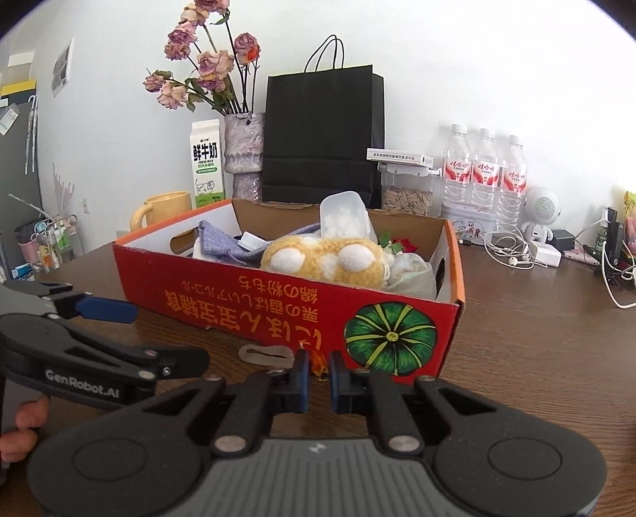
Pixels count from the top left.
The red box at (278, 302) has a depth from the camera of 199 millimeters.
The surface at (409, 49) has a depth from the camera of 476 millimeters.
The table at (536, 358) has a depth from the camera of 210 millimeters.
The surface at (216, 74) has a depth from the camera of 480 millimeters.
